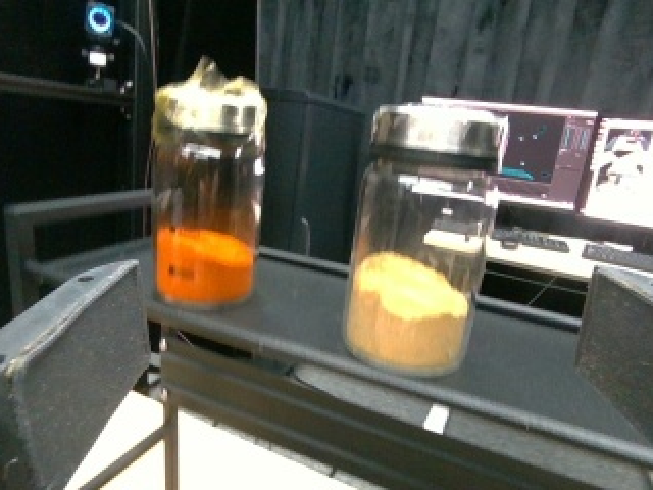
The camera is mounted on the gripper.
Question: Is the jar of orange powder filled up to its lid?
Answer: No, the powder fills only the lower part of the jar.

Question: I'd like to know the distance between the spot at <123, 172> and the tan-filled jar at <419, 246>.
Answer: About 4.6 ft.

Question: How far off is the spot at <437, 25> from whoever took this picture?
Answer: About 5.7 ft.

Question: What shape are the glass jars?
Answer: Cylindrical.

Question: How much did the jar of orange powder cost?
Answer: Can't tell from the photo.

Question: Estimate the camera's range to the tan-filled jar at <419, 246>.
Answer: About 0.5 ft.

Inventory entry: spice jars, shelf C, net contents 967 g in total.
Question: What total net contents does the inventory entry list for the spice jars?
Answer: The entry lists total net contents of 967 g.

